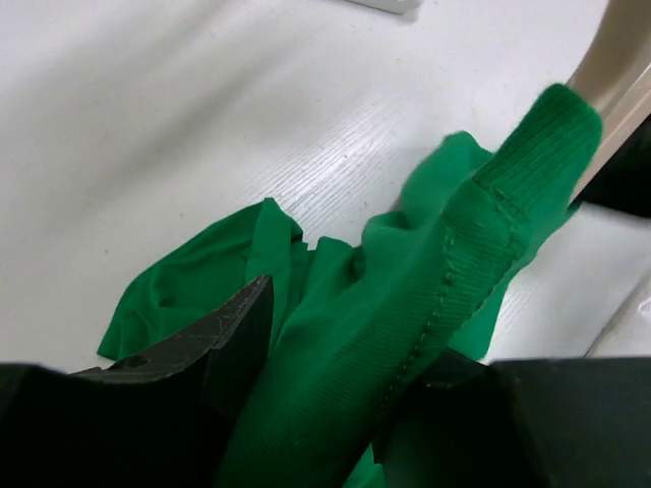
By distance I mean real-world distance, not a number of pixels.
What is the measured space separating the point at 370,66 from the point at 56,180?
0.320 m

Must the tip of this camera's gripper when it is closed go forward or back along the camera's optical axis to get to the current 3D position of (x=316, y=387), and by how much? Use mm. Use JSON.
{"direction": "back", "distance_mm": 70}

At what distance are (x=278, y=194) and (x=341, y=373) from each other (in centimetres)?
31.3

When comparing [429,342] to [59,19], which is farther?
[59,19]

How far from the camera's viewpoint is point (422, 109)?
41.3 cm

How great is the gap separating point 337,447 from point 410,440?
0.086ft

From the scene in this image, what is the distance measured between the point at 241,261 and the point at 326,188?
0.351 feet

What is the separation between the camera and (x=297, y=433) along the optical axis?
0.080 metres

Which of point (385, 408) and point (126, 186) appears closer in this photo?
point (385, 408)

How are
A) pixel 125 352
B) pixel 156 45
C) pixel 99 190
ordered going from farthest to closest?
pixel 156 45, pixel 99 190, pixel 125 352

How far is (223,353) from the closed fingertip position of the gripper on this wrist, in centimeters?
6.8

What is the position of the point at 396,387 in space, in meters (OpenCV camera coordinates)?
(0.011, 0.022, 0.063)

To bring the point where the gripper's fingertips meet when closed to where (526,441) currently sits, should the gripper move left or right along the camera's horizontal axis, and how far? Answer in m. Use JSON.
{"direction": "right", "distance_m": 0.021}

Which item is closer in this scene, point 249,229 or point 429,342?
point 429,342

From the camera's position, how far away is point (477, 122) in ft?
1.375

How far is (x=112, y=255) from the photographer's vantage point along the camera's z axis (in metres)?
0.347

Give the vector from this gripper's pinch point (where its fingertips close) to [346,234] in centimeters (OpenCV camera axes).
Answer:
(2.3, -3.1, 23.0)

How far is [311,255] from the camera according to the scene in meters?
0.361

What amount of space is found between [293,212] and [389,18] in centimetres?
24.1

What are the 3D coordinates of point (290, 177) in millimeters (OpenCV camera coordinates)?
(-36, -69, 381)

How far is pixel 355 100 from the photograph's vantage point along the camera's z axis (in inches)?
15.90

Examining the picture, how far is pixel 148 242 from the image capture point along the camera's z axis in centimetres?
35.3

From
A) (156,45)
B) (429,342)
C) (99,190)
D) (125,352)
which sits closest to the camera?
(429,342)

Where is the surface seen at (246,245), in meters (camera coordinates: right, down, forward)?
(-0.072, -0.004, 0.352)

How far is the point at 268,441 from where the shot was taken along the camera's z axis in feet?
0.273

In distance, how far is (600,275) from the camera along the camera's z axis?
0.411 metres

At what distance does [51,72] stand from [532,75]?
0.492 m
